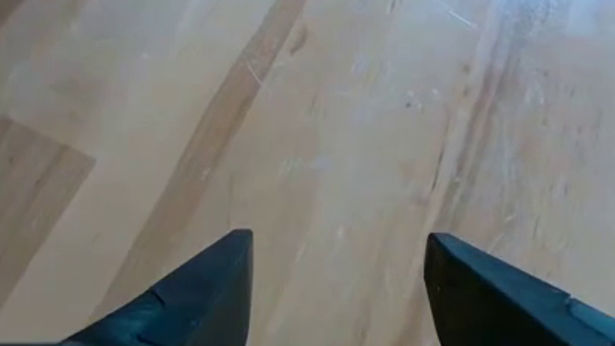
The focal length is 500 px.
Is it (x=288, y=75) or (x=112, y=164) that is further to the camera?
(x=288, y=75)

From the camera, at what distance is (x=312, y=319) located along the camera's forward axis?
0.189 m

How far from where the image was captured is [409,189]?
0.218 meters

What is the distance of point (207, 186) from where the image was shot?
19.9 cm

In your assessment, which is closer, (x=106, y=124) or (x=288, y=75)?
(x=106, y=124)

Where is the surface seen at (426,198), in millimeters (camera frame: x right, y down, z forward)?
(51, 11, 219)

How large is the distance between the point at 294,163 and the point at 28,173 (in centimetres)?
10.6

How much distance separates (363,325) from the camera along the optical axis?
0.630ft

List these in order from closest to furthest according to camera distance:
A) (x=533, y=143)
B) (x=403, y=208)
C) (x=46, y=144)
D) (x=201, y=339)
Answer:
(x=201, y=339), (x=46, y=144), (x=403, y=208), (x=533, y=143)

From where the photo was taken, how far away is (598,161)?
0.247 meters

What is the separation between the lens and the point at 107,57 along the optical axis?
0.692ft

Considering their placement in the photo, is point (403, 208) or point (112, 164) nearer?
point (112, 164)

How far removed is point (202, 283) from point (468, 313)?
44mm

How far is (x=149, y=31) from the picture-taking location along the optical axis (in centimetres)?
22.0

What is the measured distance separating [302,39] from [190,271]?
0.574 feet

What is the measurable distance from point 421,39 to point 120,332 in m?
0.225

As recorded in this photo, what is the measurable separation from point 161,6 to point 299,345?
162 mm

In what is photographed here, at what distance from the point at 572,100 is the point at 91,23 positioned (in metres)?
0.237

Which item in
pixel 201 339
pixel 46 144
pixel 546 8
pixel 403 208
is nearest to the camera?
pixel 201 339

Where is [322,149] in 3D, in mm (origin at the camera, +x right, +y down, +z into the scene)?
(6, -10, 216)

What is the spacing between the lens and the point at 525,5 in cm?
27.7

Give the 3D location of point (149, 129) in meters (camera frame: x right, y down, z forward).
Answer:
(-0.066, -0.018, 0.203)

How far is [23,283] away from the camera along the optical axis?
0.559ft
